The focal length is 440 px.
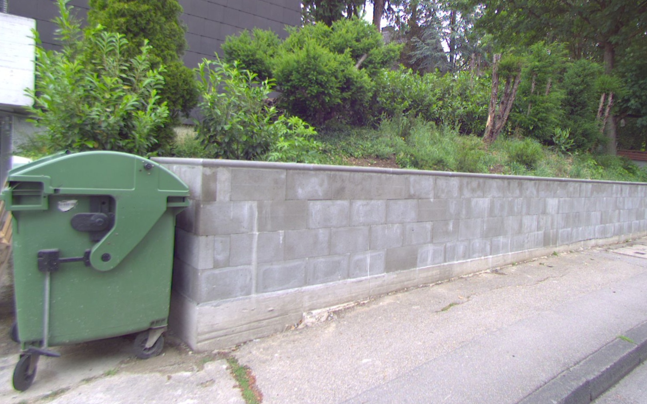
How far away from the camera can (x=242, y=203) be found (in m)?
3.57

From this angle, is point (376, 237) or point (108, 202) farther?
point (376, 237)

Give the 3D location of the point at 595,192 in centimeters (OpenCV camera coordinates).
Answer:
(495, -17, 764)

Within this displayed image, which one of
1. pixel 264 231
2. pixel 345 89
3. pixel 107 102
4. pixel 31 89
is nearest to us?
pixel 264 231

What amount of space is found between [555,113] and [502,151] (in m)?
3.07

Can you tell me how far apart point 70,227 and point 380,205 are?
268 centimetres

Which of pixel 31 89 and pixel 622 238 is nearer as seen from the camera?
pixel 31 89

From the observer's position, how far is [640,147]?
77.0 feet

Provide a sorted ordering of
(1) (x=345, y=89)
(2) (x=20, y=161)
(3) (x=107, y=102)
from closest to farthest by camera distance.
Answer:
1. (2) (x=20, y=161)
2. (3) (x=107, y=102)
3. (1) (x=345, y=89)

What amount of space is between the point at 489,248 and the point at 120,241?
4464 millimetres

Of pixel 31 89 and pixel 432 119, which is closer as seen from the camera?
pixel 31 89

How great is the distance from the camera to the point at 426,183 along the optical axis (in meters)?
4.87

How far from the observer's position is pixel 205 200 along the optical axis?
11.1 feet

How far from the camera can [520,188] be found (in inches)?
240

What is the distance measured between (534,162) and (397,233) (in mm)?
5792

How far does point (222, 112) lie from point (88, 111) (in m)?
1.31

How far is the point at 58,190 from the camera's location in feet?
9.14

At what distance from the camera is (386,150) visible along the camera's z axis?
22.9ft

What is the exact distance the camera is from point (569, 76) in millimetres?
12845

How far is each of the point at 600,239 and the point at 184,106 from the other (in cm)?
753

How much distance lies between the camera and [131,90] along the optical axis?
4.51 metres

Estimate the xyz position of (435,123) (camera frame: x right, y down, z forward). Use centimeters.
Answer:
(250, -168, 959)

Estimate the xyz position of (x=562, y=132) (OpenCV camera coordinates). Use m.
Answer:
(7.04, -1.96, 12.36)
